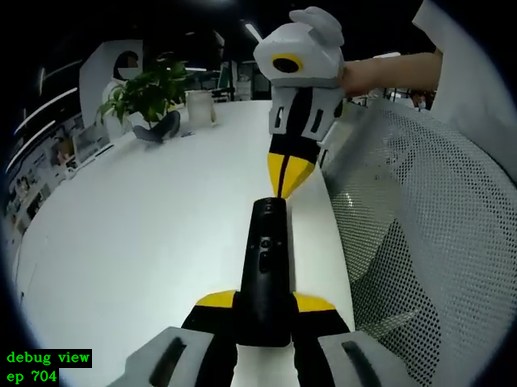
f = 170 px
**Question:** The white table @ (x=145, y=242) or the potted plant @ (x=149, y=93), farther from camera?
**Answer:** The potted plant

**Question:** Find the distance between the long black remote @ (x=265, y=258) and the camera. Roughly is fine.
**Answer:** 129 mm

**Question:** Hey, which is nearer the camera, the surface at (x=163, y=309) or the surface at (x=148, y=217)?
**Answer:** The surface at (x=163, y=309)

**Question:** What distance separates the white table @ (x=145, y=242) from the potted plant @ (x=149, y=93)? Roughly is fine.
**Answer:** 512 mm

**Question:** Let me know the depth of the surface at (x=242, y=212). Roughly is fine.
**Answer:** 201 mm

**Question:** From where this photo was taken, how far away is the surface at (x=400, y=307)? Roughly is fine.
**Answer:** 94 mm

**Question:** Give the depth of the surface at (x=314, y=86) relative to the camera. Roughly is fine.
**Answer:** 127 mm

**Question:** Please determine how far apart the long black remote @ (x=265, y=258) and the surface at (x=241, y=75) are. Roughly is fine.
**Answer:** 6334 mm

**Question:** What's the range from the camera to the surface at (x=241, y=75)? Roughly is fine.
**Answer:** 4428 mm

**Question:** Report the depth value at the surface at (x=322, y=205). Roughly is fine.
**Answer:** 214 mm

